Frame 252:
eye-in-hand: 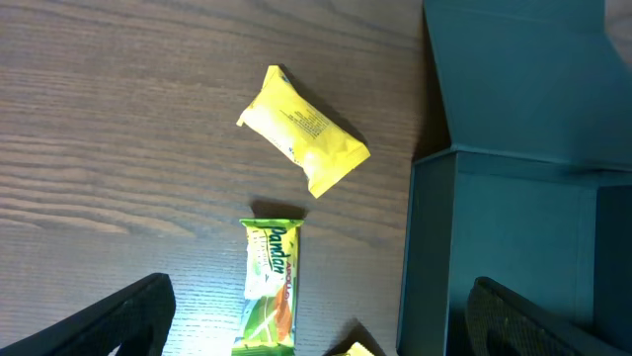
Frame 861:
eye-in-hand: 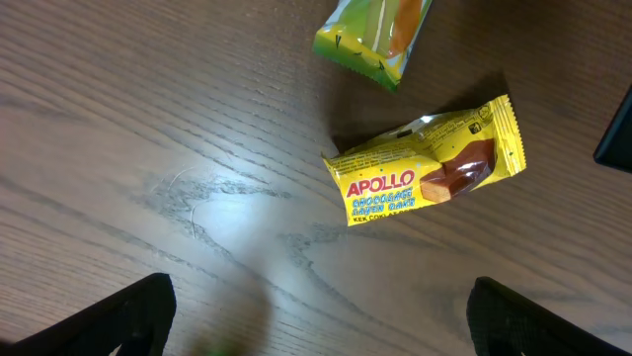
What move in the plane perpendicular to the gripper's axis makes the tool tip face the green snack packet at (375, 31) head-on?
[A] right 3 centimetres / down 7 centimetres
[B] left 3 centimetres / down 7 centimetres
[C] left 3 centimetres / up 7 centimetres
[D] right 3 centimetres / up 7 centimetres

[D] right 3 centimetres / up 7 centimetres

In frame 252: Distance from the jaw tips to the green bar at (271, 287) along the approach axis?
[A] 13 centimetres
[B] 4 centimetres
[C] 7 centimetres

[A] 13 centimetres

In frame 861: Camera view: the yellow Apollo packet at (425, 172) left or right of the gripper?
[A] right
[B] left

[A] right

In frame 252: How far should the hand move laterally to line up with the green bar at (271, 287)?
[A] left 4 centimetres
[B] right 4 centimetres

[A] left 4 centimetres

